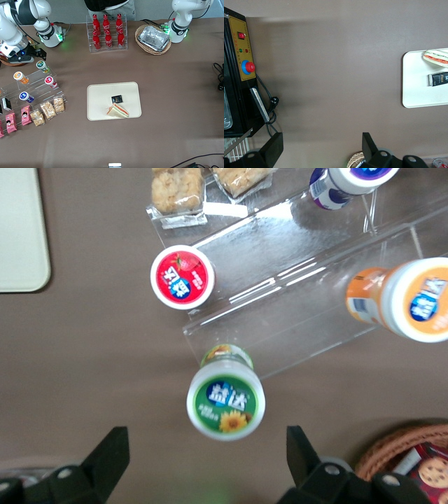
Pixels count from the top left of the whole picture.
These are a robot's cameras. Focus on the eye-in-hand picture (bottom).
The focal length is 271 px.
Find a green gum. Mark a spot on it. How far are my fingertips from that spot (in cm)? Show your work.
Where the fingertips would meet: at (210, 429), depth ≈ 15.5 cm
Green gum: at (225, 400), depth ≈ 18.4 cm
Ahead = object depth - fingertip depth = 18.4 - 15.5 = 2.9 cm
Right of the fingertips ≈ 0.9 cm
Down from the fingertips ≈ -0.9 cm
Distance = √(ahead² + right² + down²) = √(2.9² + 0.9² + (-0.9)²) = 3.2 cm
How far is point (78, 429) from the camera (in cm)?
44.7
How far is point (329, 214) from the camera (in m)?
0.38
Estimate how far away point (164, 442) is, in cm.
45.0
